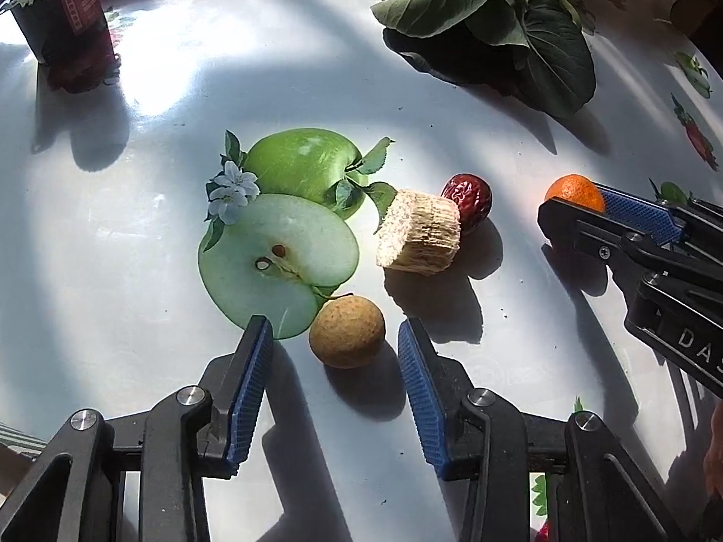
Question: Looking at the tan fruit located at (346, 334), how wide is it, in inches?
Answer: around 0.9 in

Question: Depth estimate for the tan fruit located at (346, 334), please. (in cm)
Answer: around 11.0 cm

